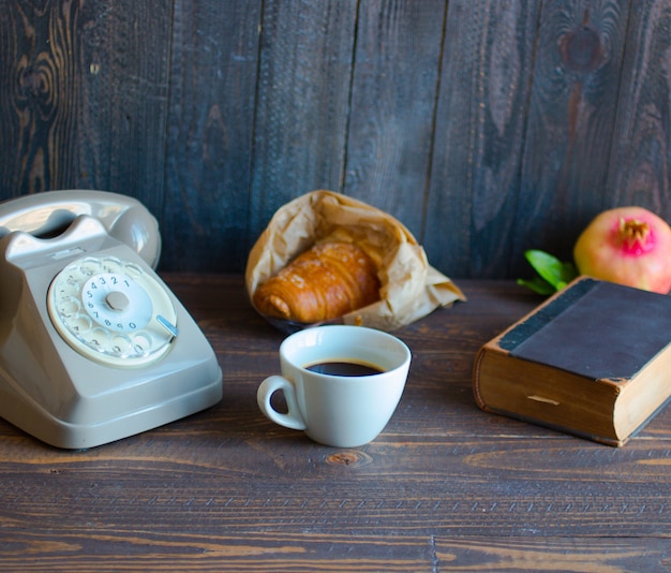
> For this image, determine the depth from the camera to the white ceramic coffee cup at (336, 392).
83.1 centimetres
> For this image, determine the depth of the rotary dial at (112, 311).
88.6 centimetres
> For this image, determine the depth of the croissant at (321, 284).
102.5 centimetres
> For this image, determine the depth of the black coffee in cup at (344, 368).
88.2 centimetres
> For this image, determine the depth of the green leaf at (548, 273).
114.6 centimetres
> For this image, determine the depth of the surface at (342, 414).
84.3 centimetres
